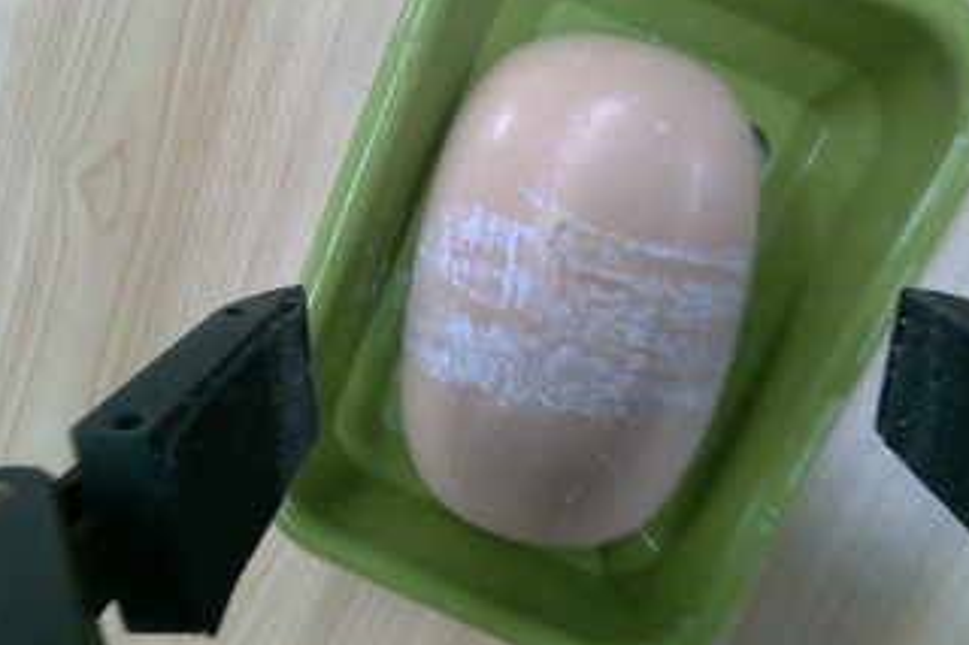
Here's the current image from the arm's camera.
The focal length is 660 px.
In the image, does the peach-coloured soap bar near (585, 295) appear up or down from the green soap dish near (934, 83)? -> down
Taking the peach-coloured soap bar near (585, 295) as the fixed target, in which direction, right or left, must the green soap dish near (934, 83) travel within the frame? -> left
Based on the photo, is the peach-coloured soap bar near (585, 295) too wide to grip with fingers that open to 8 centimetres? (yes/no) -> no
